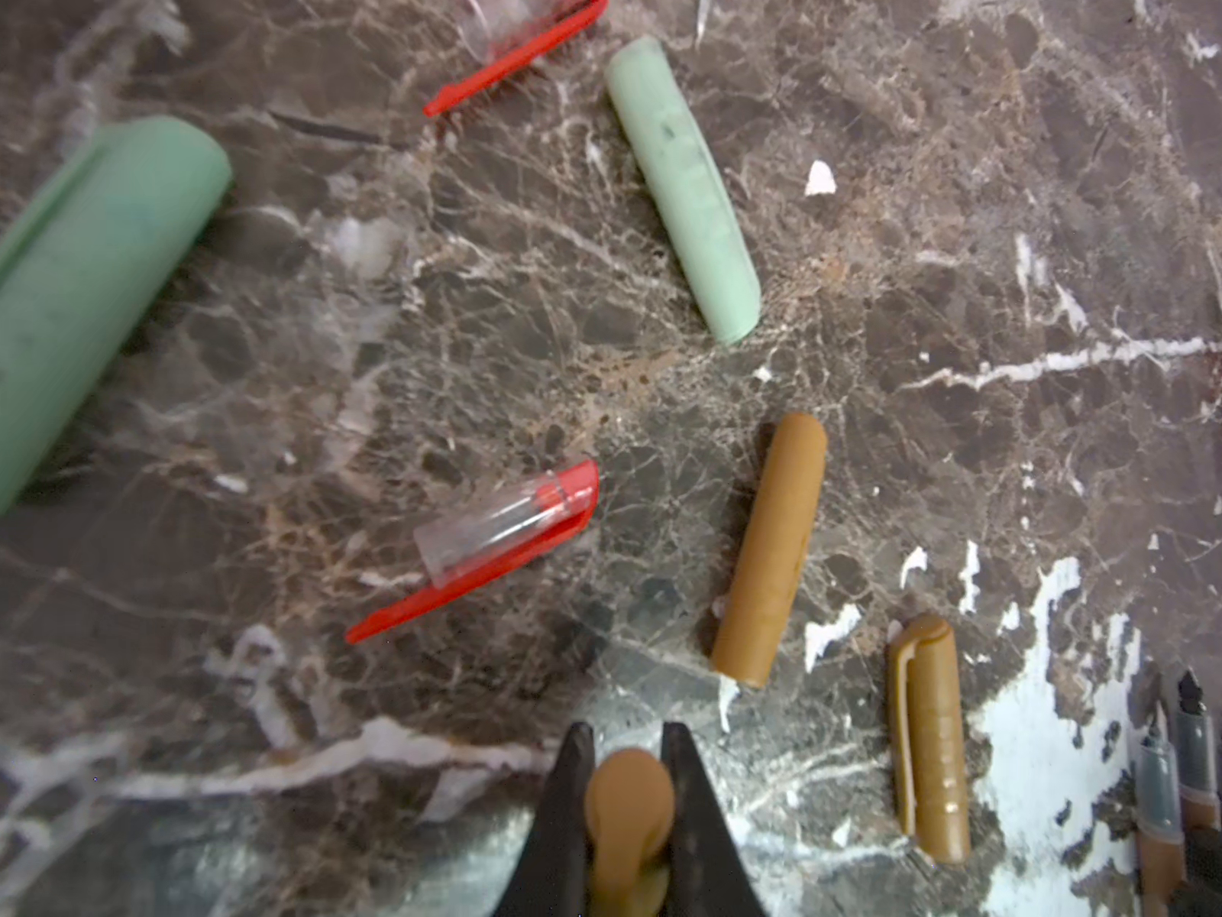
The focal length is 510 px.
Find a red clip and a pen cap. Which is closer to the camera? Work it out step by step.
Red clip: at (560, 33), depth ≈ 10.2 cm
Pen cap: at (926, 720), depth ≈ 13.5 cm
Comparison: 10.2 < 13.5
Closer to the camera: red clip
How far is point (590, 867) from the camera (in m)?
0.07
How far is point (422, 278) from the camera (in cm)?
9.7
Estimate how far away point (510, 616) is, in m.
0.10
